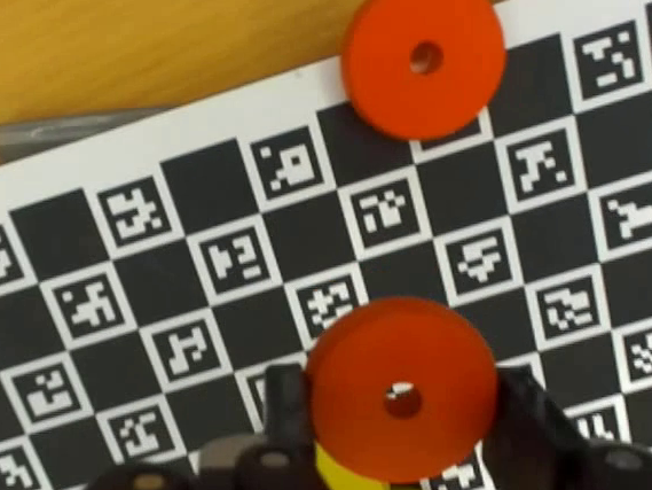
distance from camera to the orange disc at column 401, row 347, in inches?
Roughly 6 inches

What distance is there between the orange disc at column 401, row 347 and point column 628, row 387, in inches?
Roughly 4 inches

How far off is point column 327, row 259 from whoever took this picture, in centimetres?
Roughly 22 centimetres

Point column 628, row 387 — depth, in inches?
Roughly 9 inches

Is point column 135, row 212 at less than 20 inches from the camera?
Yes

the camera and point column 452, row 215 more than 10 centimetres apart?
Yes

